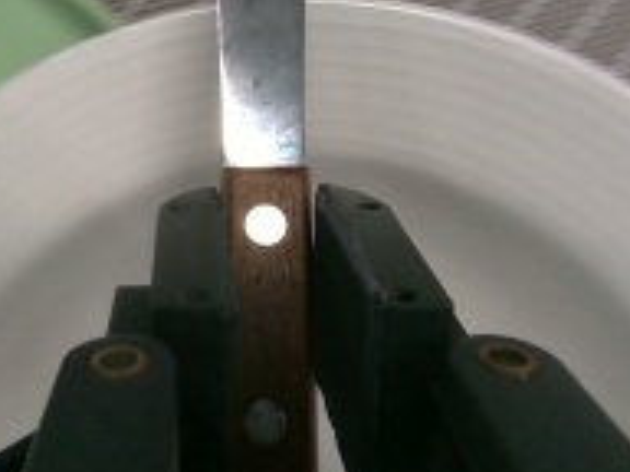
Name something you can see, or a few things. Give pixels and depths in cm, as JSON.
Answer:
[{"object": "handle", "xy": [264, 355], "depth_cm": 8.9}, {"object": "plate", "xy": [592, 257], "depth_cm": 14.3}, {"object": "steel blade", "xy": [260, 11], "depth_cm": 9.5}]

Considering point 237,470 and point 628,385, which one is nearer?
point 237,470

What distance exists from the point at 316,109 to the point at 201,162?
25 millimetres

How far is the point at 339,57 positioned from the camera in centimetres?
14.2

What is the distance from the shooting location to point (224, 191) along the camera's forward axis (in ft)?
0.306

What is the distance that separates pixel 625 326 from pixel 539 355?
0.253ft

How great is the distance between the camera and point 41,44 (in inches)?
6.80

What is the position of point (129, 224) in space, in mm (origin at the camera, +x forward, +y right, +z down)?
(144, -39, -2)

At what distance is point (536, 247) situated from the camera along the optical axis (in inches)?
5.73

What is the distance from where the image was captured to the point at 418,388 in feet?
0.250

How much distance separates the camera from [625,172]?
5.55 inches

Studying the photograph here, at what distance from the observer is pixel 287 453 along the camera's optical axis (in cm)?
8.8

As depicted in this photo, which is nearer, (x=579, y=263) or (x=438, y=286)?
(x=438, y=286)

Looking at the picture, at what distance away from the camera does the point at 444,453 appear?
7.5 centimetres

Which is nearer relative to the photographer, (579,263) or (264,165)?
(264,165)

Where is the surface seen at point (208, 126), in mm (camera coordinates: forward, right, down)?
(141, -22, -22)

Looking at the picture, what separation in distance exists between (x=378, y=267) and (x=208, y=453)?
0.088 feet
